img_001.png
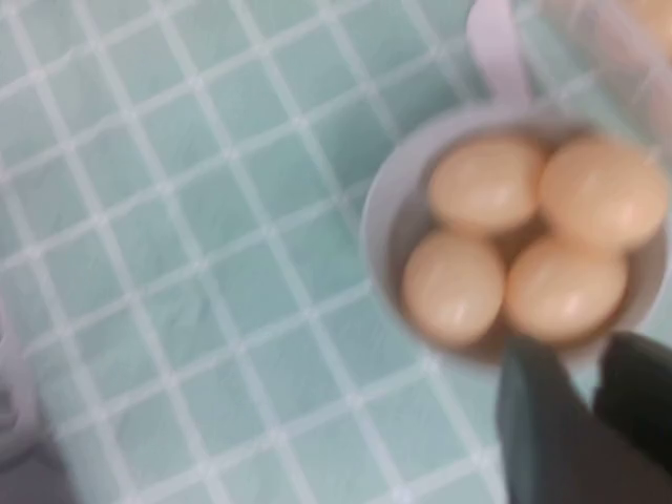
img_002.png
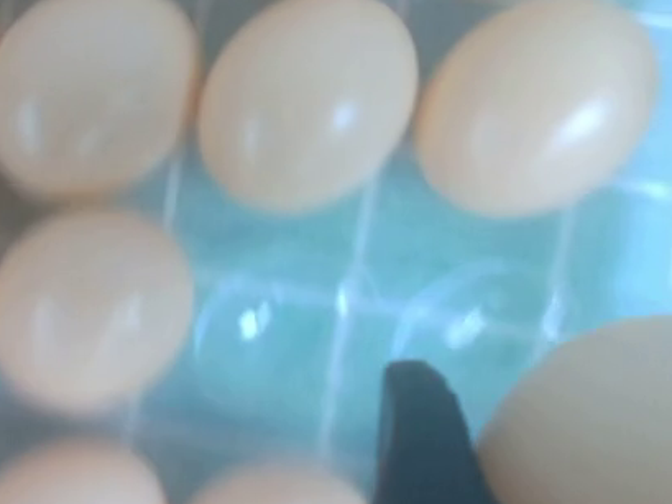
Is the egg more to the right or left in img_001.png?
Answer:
right
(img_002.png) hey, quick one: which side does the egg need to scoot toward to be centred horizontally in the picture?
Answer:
left
